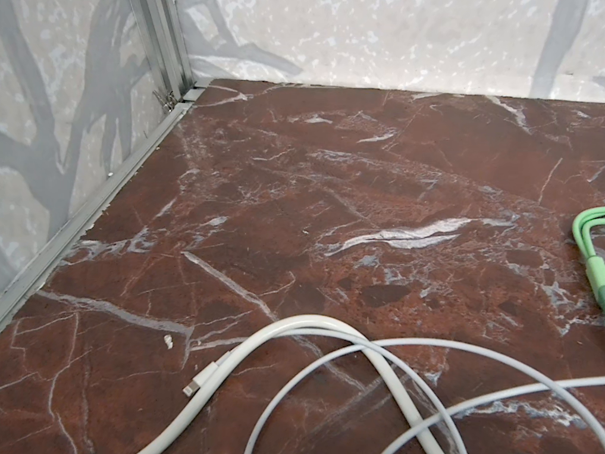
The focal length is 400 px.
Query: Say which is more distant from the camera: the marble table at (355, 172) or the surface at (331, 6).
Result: The surface at (331, 6) is deeper.
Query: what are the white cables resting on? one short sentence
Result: They are resting on the reddish-brown marble-patterned surface.
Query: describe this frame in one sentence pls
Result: White cables and part of a green cable lie on a reddish-brown marble-patterned surface, with pale grey-patterned panels behind and to the left.
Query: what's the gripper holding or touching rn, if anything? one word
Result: Nothing
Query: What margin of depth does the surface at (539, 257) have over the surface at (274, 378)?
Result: Around 43 mm deeper.
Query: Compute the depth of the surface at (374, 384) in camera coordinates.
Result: The depth is 191 mm.
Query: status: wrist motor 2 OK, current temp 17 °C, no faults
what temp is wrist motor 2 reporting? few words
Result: 17 °C
